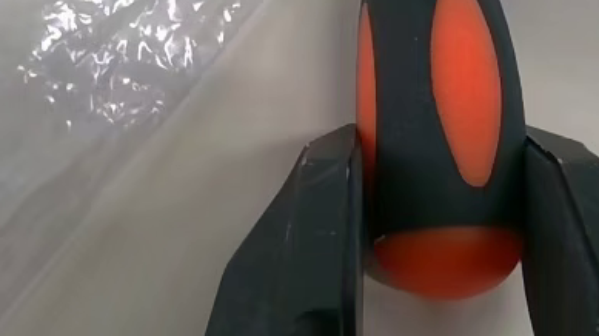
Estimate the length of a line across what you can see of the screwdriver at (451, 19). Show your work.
True span ≈ 2.1 cm
Endpoints: (359, 27), (502, 15)
Span in the image = √((502 − 359)² + (27 − 15)²) = 144 px
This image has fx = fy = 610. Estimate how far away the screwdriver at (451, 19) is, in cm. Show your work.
Depth = focal length × true span ÷ span in the image = 610 × 2.1 ÷ 144 = 8.9 cm
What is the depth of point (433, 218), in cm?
7.9
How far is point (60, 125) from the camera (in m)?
0.088
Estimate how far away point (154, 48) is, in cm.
9.8
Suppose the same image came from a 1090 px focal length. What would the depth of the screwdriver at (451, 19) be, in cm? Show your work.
Depth = focal length × true span ÷ span in the image = 1090 × 2.1 ÷ 144 = 15.9 cm
